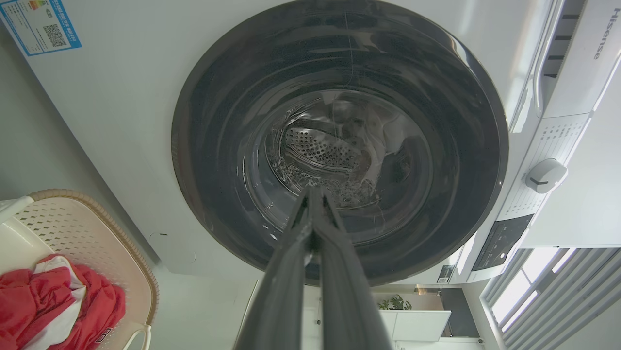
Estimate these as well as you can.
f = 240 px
How far is the spot at (94, 277) from me, looking through this camera?
Answer: approx. 394 mm
How distant is the spot at (542, 41) from the spot at (392, 136)?
Answer: approx. 208 mm
camera to the spot at (392, 136) longer than camera to the spot at (408, 86)?
Answer: yes
What is the depth value of the spot at (227, 115)?
Answer: approx. 325 mm
What's the distance to the spot at (542, 41) from the camera position?
Answer: approx. 271 mm
